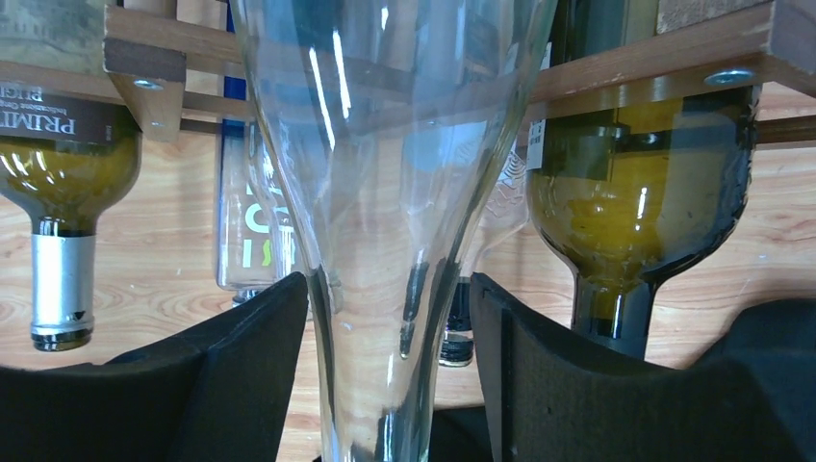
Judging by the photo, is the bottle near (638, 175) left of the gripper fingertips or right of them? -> right
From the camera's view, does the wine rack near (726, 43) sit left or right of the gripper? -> right
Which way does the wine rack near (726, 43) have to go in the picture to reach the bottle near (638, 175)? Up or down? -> down
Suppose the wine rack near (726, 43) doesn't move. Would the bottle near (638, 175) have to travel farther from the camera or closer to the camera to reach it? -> closer
